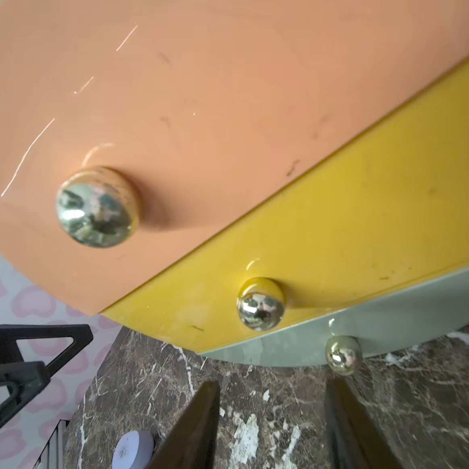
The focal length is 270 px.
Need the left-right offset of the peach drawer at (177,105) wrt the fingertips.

Left by 0.019 m.

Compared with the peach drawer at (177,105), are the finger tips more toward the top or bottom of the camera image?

Bottom.

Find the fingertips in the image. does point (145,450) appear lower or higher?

Lower.

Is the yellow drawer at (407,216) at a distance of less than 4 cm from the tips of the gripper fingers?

No.

